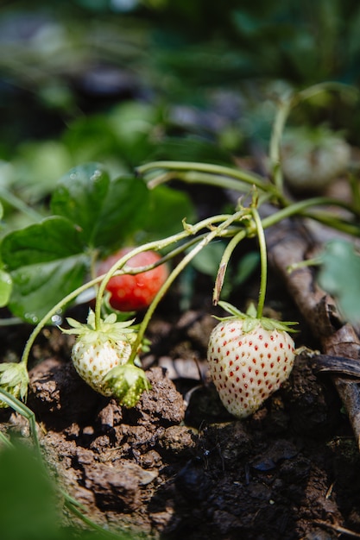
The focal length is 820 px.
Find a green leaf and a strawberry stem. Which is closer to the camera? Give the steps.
Green leaf: at (101, 204), depth ~ 33.7 cm
Strawberry stem: at (176, 274), depth ~ 28.6 cm
Comparison: 28.6 < 33.7
Answer: strawberry stem
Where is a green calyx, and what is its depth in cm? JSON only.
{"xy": [255, 319], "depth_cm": 28.3}
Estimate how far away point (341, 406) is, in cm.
28.8
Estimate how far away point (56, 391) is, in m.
0.295
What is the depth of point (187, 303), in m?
0.359
